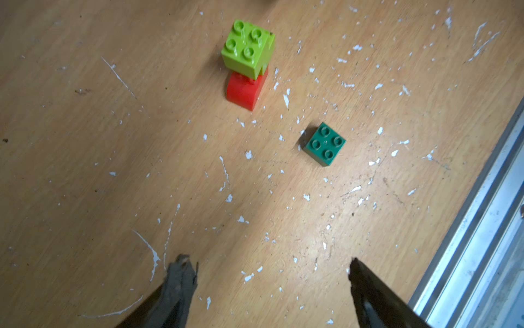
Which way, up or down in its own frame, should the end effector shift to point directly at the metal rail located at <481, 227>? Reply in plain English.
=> In the gripper frame, pointing straight at the metal rail located at <481, 227> requires the gripper to move down.
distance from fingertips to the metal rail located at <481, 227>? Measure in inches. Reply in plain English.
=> The distance separating the metal rail located at <481, 227> from the fingertips is 10.7 inches.
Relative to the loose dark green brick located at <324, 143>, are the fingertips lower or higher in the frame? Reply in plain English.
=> The fingertips are lower in the frame.
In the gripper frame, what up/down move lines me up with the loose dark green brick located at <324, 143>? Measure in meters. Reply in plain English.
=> The up/down offset of the loose dark green brick located at <324, 143> from the tool axis, in gripper coordinates, is 0.021 meters up.
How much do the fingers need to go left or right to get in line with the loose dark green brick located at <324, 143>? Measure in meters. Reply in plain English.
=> I need to move sideways to line up with the loose dark green brick located at <324, 143>, and the move is 0.059 meters to the right.
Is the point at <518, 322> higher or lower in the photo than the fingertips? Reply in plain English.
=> In the photo, the point at <518, 322> appears lower than the fingertips.
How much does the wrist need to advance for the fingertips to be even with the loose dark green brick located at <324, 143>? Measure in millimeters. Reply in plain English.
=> The axial distance from the jaws to the loose dark green brick located at <324, 143> is 119 millimeters.
